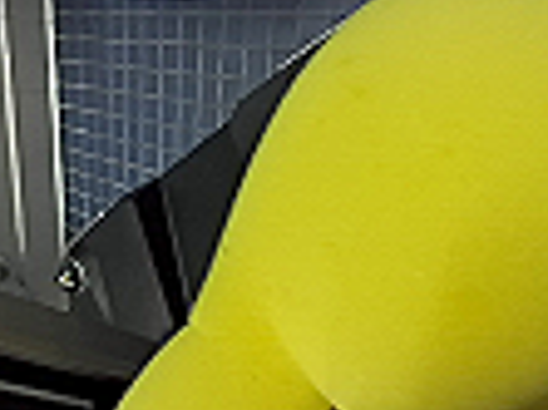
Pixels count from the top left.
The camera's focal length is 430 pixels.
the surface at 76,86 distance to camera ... 102.1cm
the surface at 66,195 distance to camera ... 113.1cm
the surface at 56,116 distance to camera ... 108.2cm
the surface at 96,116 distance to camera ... 99.9cm
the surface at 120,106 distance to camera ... 94.5cm
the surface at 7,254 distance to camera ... 107.7cm
